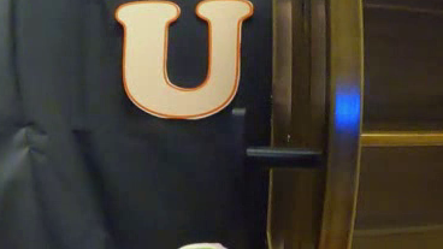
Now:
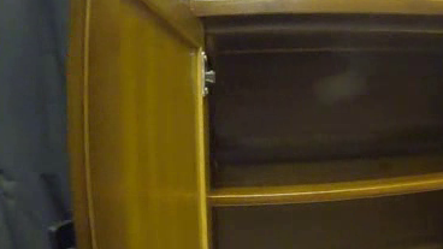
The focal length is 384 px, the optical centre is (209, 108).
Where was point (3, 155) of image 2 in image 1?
[34, 107]
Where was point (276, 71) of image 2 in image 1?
hidden
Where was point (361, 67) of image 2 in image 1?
[428, 30]
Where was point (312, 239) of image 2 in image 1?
[368, 207]
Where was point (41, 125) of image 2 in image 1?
[79, 78]
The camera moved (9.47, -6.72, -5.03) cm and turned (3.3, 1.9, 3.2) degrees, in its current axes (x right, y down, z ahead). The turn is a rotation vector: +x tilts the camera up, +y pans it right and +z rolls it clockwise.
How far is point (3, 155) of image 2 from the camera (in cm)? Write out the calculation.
Match in image 1: (34, 107)
Lens distortion: too large to triangulate
Depth ≈ 90.4 cm
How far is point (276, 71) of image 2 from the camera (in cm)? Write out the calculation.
Match in image 1: hidden, so can't triangulate
Depth ≈ 73.7 cm
